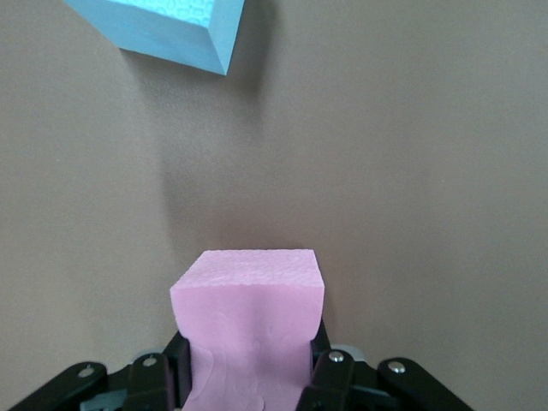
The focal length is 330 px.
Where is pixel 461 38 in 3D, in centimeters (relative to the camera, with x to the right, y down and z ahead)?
(9.8, -8.9, 17.4)

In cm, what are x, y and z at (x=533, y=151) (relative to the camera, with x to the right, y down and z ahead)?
(14.3, -3.1, 18.2)

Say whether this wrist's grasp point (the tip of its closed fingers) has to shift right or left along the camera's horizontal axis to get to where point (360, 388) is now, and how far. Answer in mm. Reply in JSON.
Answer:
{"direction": "right", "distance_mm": 37}

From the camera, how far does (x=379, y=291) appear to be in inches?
7.44

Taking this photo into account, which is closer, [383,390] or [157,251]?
[383,390]

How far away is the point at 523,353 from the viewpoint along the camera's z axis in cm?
19.6

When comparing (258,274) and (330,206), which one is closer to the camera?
(258,274)

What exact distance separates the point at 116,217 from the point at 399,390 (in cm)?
15.6

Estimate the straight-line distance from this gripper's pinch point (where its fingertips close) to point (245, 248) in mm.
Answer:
42

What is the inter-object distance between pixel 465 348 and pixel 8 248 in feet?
0.875

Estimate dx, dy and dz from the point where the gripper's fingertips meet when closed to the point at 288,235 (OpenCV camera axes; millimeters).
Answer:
(17, -44, 20)

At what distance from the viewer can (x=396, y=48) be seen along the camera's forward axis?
174mm

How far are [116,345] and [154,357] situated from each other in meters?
0.092

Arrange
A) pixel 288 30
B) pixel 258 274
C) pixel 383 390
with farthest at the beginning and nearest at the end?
pixel 288 30 > pixel 258 274 > pixel 383 390

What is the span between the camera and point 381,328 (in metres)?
0.191

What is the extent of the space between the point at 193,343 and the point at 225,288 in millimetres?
26

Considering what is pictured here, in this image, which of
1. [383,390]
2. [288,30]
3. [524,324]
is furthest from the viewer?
[524,324]

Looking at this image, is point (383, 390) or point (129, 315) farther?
point (129, 315)

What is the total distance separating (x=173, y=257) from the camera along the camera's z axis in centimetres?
18.3

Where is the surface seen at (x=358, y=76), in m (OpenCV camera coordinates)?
(0.044, -0.069, 0.175)

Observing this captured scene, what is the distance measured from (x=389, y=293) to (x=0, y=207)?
220mm

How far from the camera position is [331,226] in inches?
7.24

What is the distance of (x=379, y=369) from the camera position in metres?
0.108

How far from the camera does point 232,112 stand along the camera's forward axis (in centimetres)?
17.5

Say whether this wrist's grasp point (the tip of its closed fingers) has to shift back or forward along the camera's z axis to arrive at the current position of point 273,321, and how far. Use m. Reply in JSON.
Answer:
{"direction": "back", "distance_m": 0.042}

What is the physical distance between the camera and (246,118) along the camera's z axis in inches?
6.92

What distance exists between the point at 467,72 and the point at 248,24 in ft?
0.391
